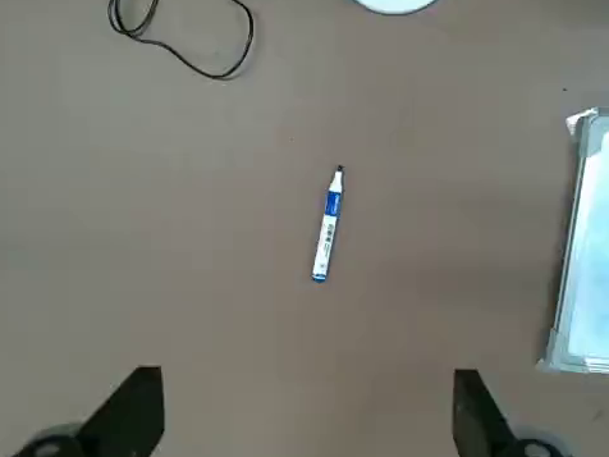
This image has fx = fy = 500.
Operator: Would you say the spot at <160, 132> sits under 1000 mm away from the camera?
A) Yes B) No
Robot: A
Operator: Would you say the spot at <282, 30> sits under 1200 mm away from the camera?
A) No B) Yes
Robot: B
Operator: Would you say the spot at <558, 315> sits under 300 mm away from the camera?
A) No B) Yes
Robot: A
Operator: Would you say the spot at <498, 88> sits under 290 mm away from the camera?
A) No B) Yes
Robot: A
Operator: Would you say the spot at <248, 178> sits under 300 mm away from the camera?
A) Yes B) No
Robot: B
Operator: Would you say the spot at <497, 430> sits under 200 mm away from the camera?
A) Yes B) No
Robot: A
